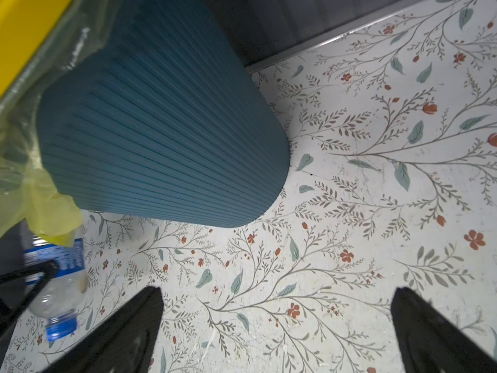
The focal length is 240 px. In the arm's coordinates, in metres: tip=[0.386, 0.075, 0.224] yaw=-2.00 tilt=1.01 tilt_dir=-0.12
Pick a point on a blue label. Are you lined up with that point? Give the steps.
Blue label: pixel (68, 257)
Spot straight below the gripper: (358, 294)
Offset right in the image ≈ -0.336 m
Offset up in the image ≈ 0.044 m
Image right, in the arm's axes = (cos(yaw), sin(yaw)) = (cos(-2.00), sin(-2.00)) = (-0.416, -0.909)
Image up, in the arm's axes = (-sin(yaw), cos(yaw)) = (0.909, -0.416)
Move = offset right · image right + offset up · image up = -0.336 · (-0.416, -0.909) + 0.044 · (0.909, -0.416) = (0.180, 0.287) m
Goal = tip + move = (0.386, 0.075) + (0.180, 0.287) = (0.566, 0.362) m
Length of the move = √(0.180² + 0.287²) = 0.339 m
Lined up (within 0.02 m)? 0.339 ≥ 0.02, so no
